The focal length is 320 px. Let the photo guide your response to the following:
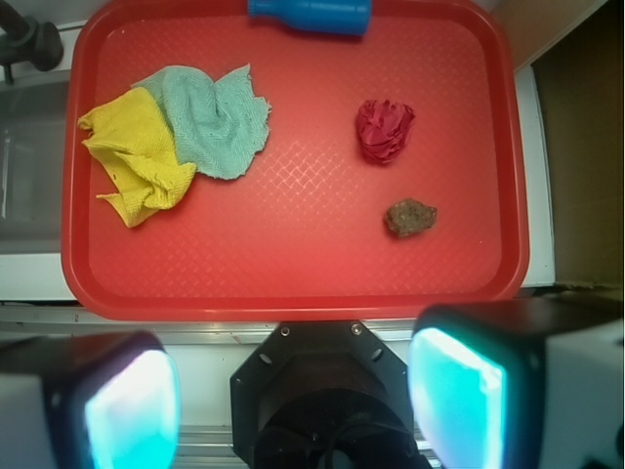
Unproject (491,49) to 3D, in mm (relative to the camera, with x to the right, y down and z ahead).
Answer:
(188, -183, 292)

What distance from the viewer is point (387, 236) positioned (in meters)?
0.287

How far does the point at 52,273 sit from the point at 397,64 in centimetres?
37.9

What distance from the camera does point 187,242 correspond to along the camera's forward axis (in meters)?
0.282

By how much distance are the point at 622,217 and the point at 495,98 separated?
15.0 centimetres

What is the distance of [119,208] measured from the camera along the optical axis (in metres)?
0.275

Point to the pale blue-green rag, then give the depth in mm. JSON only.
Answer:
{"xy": [212, 116], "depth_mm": 270}

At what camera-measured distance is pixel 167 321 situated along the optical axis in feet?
0.923

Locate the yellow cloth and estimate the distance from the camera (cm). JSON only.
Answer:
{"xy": [138, 153], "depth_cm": 25.3}

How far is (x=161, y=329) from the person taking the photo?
0.284m

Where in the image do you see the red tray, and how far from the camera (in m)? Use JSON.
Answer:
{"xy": [292, 264], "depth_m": 0.284}

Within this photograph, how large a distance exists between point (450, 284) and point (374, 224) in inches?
3.49

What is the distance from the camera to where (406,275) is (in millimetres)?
287

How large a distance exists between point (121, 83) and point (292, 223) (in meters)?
0.207

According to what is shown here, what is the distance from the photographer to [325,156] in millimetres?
288

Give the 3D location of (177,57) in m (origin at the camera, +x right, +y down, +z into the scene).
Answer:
(-0.111, -0.169, 0.290)

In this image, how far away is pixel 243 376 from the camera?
0.863 ft
